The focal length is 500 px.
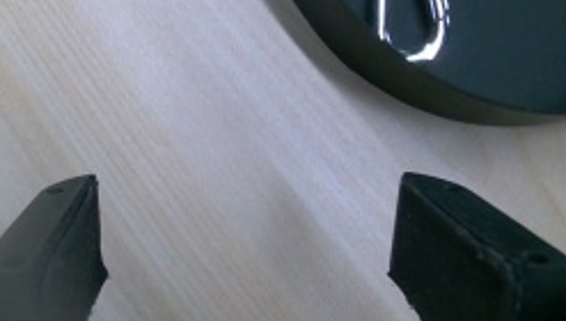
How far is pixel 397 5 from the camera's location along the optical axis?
166 mm

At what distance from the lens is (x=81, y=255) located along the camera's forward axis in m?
0.085

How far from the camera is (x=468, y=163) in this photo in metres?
0.167

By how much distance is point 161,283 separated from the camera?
0.151 metres

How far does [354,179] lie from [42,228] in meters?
0.105

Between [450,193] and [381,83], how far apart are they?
0.069 metres

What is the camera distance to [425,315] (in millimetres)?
97

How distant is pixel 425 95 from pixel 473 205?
67mm

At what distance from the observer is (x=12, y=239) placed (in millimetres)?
72

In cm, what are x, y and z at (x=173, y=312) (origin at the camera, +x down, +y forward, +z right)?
(4.8, 15.1, -3.4)

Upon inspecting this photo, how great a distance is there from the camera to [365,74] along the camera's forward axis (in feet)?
0.526

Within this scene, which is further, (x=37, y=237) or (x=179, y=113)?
(x=179, y=113)

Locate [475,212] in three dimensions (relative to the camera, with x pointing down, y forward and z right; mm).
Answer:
(9, 89, 32)

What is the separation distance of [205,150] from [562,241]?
0.380 feet

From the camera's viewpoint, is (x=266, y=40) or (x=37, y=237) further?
(x=266, y=40)

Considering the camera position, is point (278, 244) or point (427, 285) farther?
point (278, 244)

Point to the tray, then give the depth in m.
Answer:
(564, 8), 0.173 m

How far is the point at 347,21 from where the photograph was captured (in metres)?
0.143
